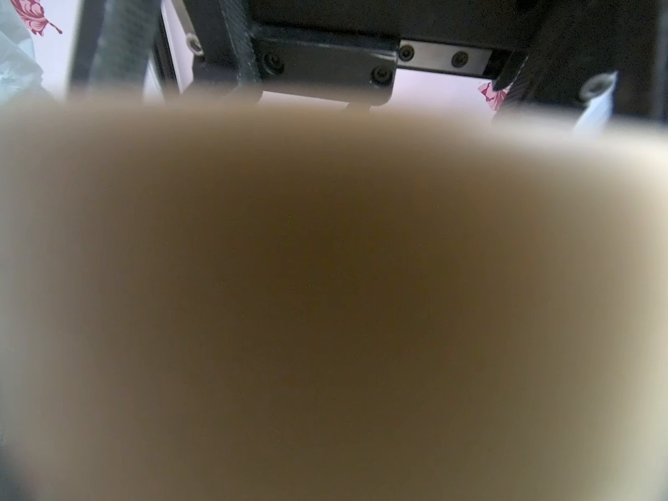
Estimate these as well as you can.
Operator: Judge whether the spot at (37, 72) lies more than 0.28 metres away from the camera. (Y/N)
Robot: N
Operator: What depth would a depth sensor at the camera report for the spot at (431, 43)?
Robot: 0.090 metres
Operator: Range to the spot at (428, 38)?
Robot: 0.089 metres
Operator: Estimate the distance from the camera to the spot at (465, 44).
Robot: 0.088 metres
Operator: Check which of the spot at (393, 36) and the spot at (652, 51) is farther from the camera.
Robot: The spot at (393, 36)
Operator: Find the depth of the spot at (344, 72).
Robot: 0.096 metres
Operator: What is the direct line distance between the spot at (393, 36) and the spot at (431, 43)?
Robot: 0.013 metres
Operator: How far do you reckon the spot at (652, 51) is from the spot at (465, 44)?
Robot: 0.046 metres
